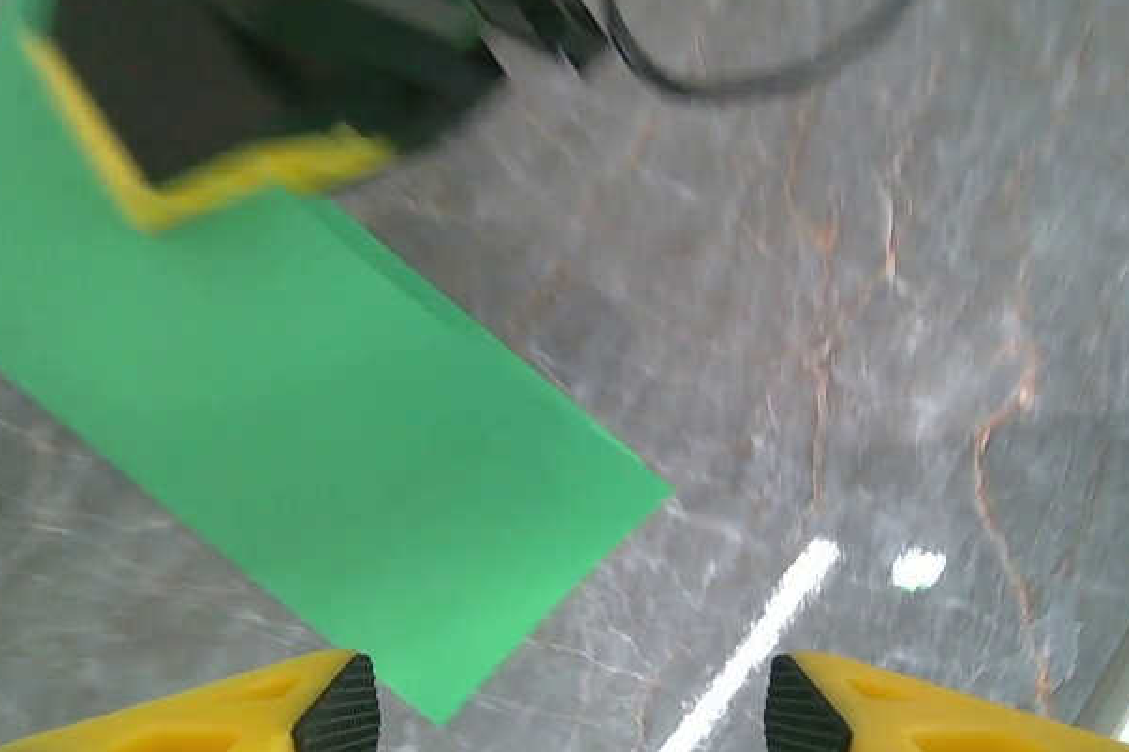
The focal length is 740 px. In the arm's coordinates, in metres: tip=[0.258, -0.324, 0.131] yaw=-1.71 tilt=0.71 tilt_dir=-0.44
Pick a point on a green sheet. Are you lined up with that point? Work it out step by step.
Green sheet: at (253, 358)
Going straight down, the gripper lands at: (472, 627)
Offset right in the image ~ -0.054 m
Offset up in the image ~ 0.061 m
Image right, in the arm's axes = (cos(yaw), sin(yaw)) = (cos(-1.71), sin(-1.71)) = (-0.139, -0.990)
Image up, in the arm's axes = (-sin(yaw), cos(yaw)) = (0.990, -0.139)
Move = offset right * image right + offset up * image up = -0.054 * (-0.139, -0.990) + 0.061 * (0.990, -0.139) = (0.068, 0.045) m
Target = tip + move = (0.258, -0.324) + (0.068, 0.045) = (0.326, -0.279) m
Length of the move = sqrt(0.068**2 + 0.045**2) = 0.082 m
Lined up (within 0.02 m)? 0.082 >= 0.02, so no
